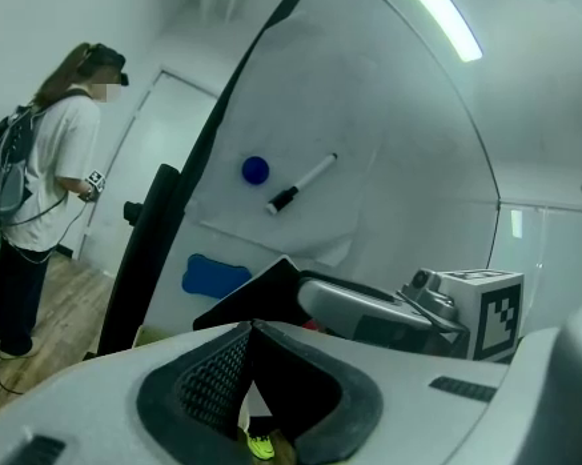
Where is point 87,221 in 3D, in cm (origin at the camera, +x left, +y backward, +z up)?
(204.0, -139.7, 9.0)

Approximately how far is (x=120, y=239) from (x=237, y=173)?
89.25 inches

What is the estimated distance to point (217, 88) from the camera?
6.139 feet

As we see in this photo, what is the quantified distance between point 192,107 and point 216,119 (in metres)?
2.28

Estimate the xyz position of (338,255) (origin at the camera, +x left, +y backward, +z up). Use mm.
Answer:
(-64, -271, -30)

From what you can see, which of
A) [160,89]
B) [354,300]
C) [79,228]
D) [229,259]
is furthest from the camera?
[160,89]

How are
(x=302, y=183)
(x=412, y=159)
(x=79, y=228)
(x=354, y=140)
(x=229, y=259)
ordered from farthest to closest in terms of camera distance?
(x=79, y=228) > (x=412, y=159) > (x=354, y=140) > (x=302, y=183) > (x=229, y=259)

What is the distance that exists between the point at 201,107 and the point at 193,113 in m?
0.12

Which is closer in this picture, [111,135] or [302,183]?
[302,183]

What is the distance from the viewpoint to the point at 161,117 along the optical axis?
65.85 inches

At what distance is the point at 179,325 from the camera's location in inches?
7.57

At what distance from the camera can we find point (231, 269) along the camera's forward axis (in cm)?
20.4

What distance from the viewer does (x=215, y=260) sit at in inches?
7.91

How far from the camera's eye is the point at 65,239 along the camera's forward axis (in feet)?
4.16

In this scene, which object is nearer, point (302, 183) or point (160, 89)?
point (302, 183)

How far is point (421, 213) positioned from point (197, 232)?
395mm

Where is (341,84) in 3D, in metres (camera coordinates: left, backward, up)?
(-0.076, -0.237, 0.195)

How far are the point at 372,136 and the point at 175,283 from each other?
1.044ft

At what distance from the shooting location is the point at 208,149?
17.7cm

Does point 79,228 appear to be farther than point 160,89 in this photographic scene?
No

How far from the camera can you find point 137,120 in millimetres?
1550

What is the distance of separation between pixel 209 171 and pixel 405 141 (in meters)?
0.33

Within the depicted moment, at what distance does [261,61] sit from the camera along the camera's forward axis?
0.19 meters
